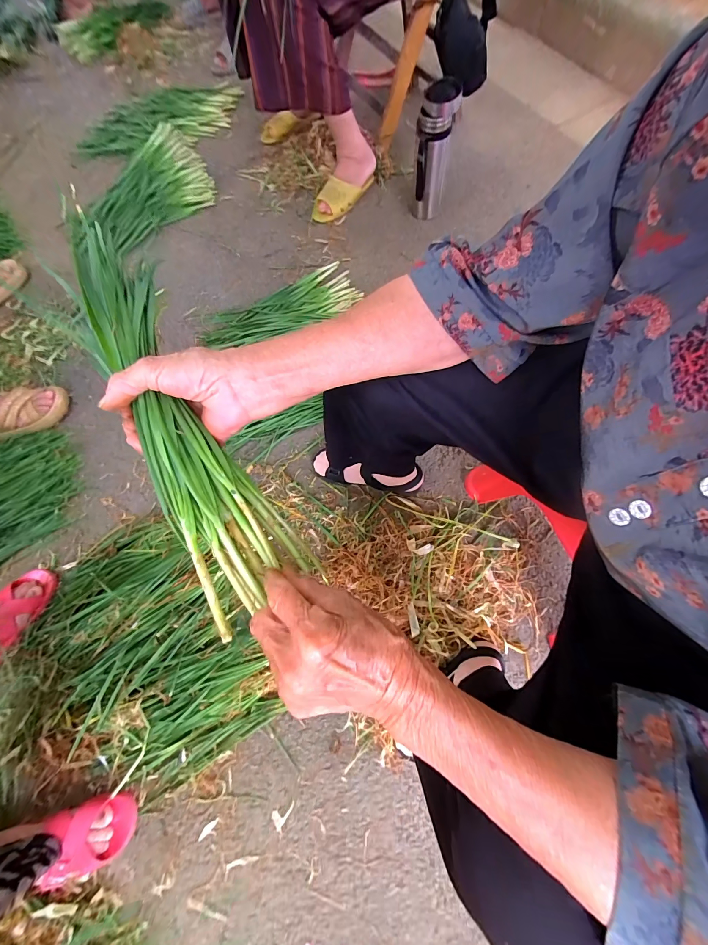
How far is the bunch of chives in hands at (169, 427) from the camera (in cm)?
27.6
